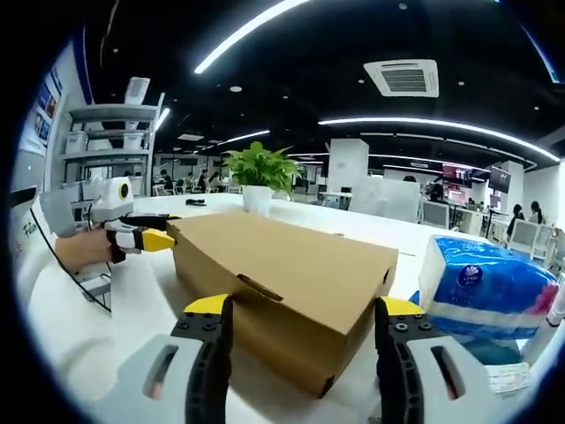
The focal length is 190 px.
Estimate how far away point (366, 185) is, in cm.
120.5
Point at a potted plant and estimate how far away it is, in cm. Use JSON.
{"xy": [261, 171], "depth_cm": 79.4}
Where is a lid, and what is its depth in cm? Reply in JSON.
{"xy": [327, 276], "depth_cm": 12.0}
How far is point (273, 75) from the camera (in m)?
2.361
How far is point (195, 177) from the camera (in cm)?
520.9
